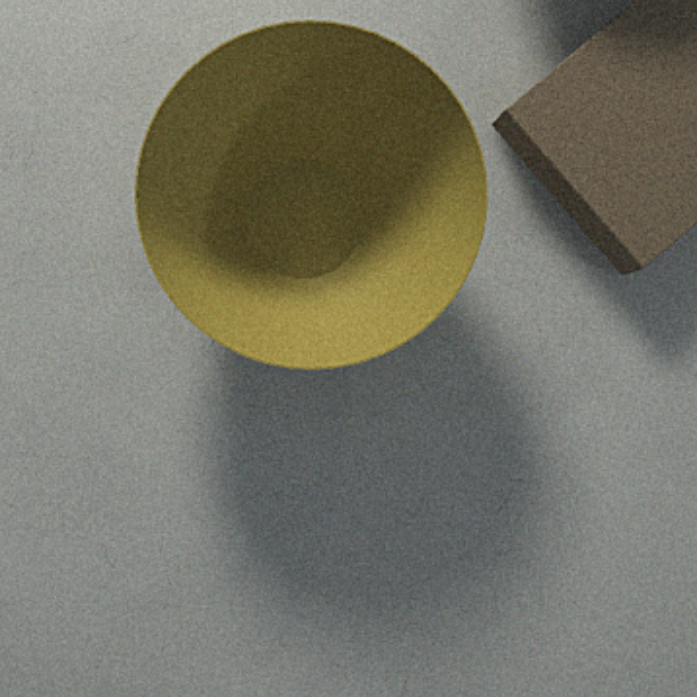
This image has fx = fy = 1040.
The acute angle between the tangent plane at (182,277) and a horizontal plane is 62 degrees.
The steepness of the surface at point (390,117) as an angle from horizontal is 56 degrees.
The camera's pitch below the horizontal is 85 degrees.
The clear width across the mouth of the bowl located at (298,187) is 17.4 cm.
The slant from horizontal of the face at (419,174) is 55 degrees.
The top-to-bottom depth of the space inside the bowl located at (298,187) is 8.2 cm.
